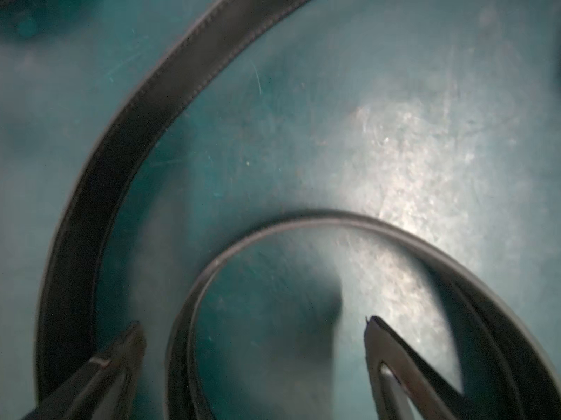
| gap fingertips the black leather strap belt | 11.5 cm. |
